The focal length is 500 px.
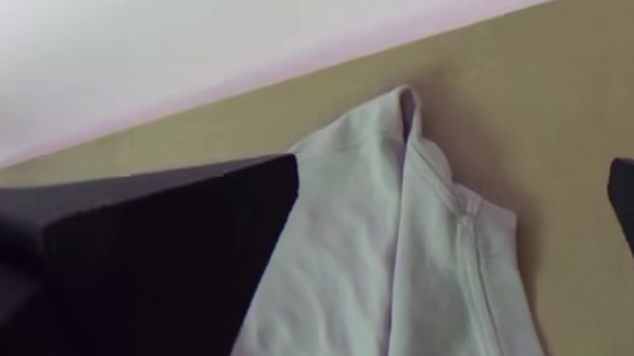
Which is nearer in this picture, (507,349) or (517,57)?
(507,349)

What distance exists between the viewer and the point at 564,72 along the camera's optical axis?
26.0 centimetres

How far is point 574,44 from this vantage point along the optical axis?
261 millimetres

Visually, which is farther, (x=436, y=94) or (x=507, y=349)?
(x=436, y=94)

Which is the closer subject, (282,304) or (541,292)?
(541,292)

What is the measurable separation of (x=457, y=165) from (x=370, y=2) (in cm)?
12.5

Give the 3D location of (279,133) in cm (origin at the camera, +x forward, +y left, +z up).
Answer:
(35.0, 2.6, 3.0)

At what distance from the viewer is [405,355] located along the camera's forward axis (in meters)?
0.26

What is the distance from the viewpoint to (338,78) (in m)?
0.34

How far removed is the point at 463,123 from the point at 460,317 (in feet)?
0.37

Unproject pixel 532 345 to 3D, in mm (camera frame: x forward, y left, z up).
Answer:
(232, -101, -91)

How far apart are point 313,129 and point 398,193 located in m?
0.08

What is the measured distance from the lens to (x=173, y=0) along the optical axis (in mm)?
319

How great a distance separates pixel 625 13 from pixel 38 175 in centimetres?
57.4

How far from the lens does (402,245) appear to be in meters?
0.28

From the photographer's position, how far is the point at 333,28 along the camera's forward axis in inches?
13.44

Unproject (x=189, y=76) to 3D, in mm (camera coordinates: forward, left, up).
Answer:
(389, 104, 75)

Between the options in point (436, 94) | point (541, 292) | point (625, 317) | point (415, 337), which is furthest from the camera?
point (436, 94)

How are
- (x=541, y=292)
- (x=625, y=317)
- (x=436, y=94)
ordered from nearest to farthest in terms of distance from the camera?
(x=625, y=317)
(x=541, y=292)
(x=436, y=94)

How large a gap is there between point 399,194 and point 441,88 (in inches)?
2.81

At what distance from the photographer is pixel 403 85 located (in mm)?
312

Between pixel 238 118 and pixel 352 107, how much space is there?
9.5 cm

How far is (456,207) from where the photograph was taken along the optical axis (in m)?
0.27
